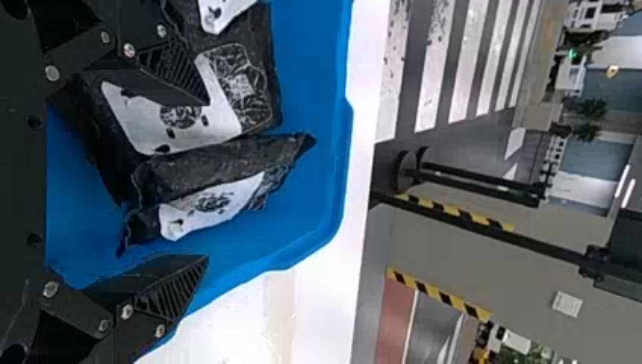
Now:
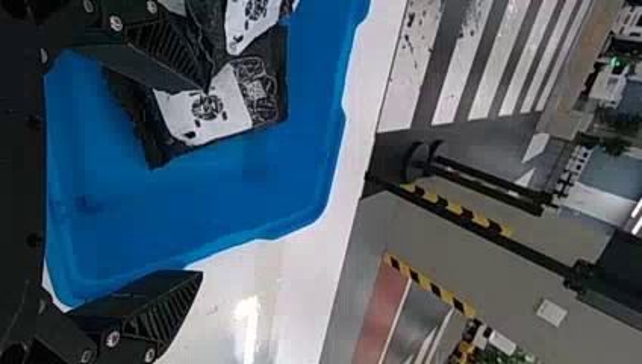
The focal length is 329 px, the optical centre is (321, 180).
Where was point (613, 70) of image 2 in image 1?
[572, 61]
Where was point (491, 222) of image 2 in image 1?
[489, 220]
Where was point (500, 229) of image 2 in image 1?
[500, 226]
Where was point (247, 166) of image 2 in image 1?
hidden
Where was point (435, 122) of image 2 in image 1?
[418, 129]
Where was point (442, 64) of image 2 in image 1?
[416, 72]
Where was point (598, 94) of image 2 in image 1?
[563, 85]
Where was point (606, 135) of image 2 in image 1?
[576, 123]
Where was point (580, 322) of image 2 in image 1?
[599, 310]
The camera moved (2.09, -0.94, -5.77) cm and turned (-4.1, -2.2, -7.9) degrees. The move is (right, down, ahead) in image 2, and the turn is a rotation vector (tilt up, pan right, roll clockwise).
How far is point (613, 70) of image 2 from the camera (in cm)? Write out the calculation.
In image 1: (572, 61)
Lens distortion: small
With the camera's turn undone = (572, 61) rotated by (4.1, 2.2, 7.9) degrees = (616, 68)
Parallax in x = 616 − 613 = 3 px, too small to triangulate
Depth by eye ≈ 689.7 cm
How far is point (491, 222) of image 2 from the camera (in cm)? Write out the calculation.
In image 1: (489, 220)
Lens distortion: small
With the camera's turn undone = (489, 220) rotated by (4.1, 2.2, 7.9) degrees = (498, 221)
Parallax in x = 498 − 491 = 7 px, too small to triangulate
Depth by eye ≈ 218.9 cm
